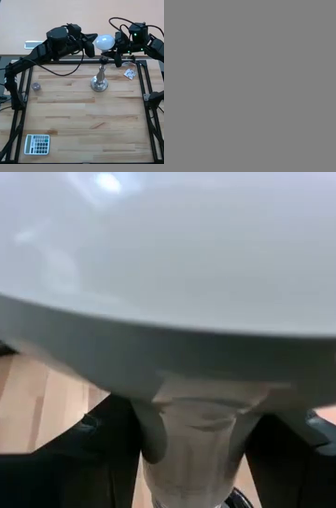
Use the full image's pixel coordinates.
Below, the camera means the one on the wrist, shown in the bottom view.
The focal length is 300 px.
> What's the range from the camera to pixel 17,426 in cm?
It's 58.0 centimetres away.
> More than 15 centimetres between the camera and pixel 264,480?
nope
> For pixel 79,441 and pixel 1,379, whose distance to the camera is larger?
Pixel 1,379 is more distant.
> Does pixel 127,486 appear closer to the camera than pixel 32,403 in this picture?
yep
> From this vantage point, how far off is pixel 273,465 in cm?
Roughly 7.8 centimetres.
> I want to know how far pixel 32,403 is from pixel 127,486. (Unit: cm)
Close to 60.9 centimetres.
> How far would I have to move to get from pixel 264,480 to pixel 17,426 in a straight line in cm?
Around 60.1 centimetres, point to point.
